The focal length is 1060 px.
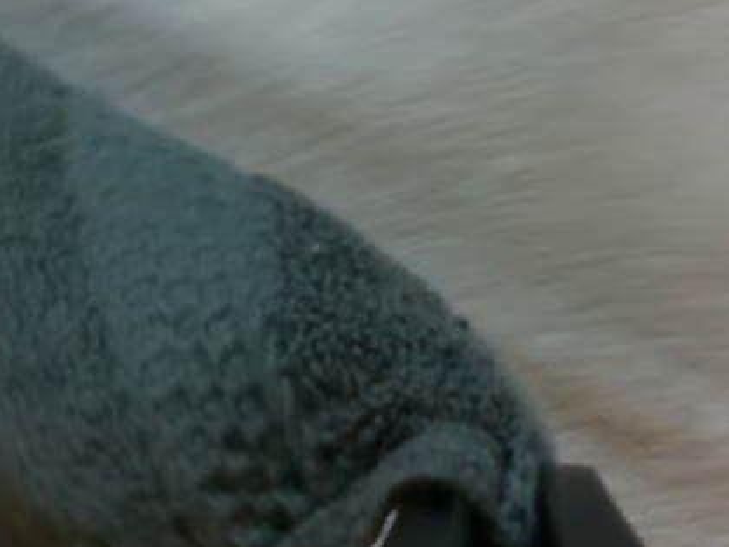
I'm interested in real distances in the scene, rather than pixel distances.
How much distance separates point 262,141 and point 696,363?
5.51 inches

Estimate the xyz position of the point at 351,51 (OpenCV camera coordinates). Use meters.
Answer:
(-0.004, -0.063, 0.300)

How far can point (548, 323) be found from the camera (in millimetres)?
302

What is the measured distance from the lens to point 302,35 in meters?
0.30

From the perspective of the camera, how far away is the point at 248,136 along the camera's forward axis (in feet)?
0.98

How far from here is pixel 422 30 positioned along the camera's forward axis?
30.1 centimetres

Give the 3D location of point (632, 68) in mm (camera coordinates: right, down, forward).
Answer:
(78, -60, 304)

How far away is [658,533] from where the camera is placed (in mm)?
303

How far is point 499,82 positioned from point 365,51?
0.04m

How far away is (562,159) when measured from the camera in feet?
0.99

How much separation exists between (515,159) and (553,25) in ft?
0.13

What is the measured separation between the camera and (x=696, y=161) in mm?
305

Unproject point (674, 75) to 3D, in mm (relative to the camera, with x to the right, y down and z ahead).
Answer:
(91, -58, 304)

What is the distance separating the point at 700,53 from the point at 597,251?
0.07m

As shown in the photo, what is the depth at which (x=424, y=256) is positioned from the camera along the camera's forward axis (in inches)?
11.81

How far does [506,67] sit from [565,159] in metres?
0.03

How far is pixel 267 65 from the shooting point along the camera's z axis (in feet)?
0.98

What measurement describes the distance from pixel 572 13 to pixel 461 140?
5.0 centimetres
